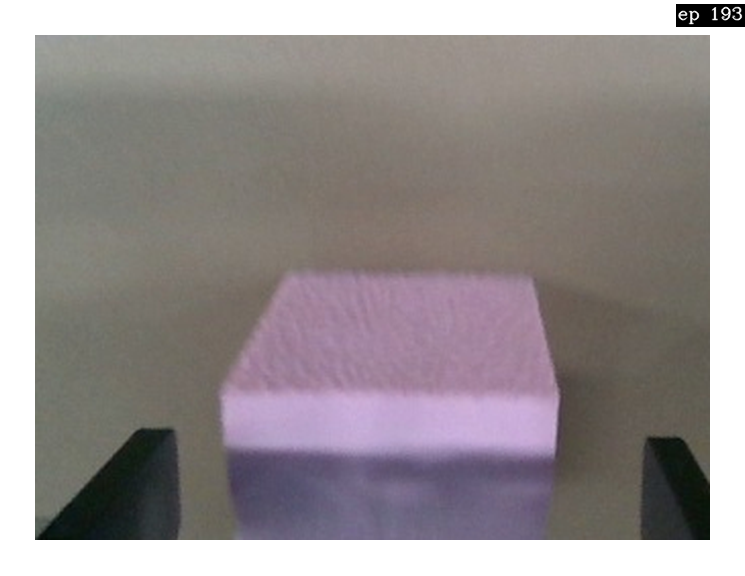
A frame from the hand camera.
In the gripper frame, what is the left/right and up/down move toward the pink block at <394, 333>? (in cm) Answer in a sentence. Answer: For the TCP to aim directly at the pink block at <394, 333>, the required in-plane correction is 0.3 cm left and 3.1 cm up.
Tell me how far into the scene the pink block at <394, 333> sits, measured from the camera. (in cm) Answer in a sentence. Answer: The depth of the pink block at <394, 333> is 15.9 cm.
